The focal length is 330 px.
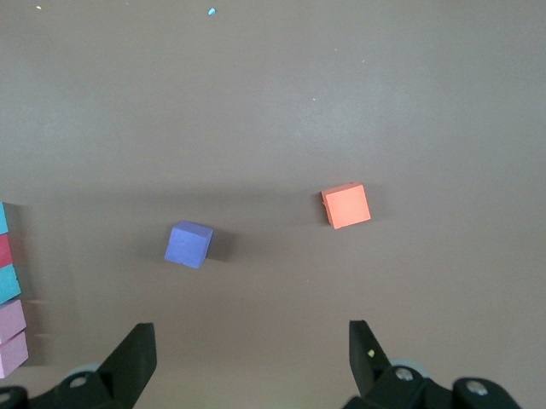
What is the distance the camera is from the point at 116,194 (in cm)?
60.1

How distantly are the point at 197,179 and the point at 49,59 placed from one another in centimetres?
32.6

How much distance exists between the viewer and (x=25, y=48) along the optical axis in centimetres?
56.3

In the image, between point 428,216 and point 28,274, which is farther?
point 28,274

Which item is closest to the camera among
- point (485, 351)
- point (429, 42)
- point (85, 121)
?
point (429, 42)

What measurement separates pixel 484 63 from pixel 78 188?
73.9cm

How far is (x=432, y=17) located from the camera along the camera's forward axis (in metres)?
0.535

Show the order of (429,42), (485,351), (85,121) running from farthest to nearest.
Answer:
(485,351)
(85,121)
(429,42)

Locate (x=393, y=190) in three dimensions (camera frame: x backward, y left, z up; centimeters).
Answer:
(-58.5, -21.1, 2.7)

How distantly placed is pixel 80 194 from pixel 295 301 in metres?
0.445

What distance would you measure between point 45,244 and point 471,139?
0.799 metres

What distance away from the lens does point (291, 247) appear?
23.94 inches

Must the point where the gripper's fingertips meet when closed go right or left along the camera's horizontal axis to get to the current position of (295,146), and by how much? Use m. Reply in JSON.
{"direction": "right", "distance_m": 0.047}

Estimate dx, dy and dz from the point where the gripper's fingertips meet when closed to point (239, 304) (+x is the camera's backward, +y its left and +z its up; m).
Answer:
(-0.466, 0.057, -0.129)

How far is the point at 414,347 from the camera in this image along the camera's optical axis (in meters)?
0.634

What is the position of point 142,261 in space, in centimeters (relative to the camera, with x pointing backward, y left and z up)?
(-62.1, 24.9, -10.4)

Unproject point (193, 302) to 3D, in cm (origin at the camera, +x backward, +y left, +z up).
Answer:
(-63.2, 15.7, -18.6)

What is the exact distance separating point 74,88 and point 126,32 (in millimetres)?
133

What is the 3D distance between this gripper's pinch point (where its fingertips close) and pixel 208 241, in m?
0.426

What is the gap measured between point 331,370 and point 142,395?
387mm

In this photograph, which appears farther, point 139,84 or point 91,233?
point 91,233

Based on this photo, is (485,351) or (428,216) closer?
(428,216)

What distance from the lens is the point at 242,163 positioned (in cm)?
58.5

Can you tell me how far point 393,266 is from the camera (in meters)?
0.608

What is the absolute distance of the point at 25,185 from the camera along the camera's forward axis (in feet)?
1.976

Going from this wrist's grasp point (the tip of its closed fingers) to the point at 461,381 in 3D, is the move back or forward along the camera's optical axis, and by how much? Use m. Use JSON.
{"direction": "back", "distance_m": 0.066}

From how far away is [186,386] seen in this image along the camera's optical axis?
662mm
